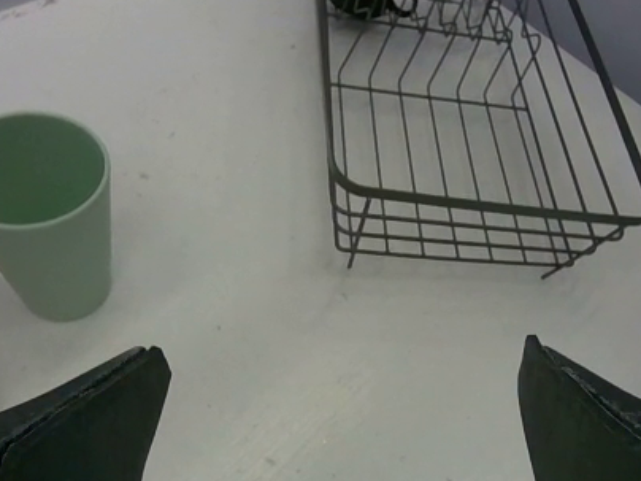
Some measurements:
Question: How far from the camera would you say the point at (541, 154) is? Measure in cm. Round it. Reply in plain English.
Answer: The depth of the point at (541, 154) is 62 centimetres.

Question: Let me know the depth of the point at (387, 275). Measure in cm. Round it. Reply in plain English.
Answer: The point at (387, 275) has a depth from the camera of 51 centimetres.

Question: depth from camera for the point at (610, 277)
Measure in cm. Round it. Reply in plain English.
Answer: The distance from the camera to the point at (610, 277) is 55 centimetres.

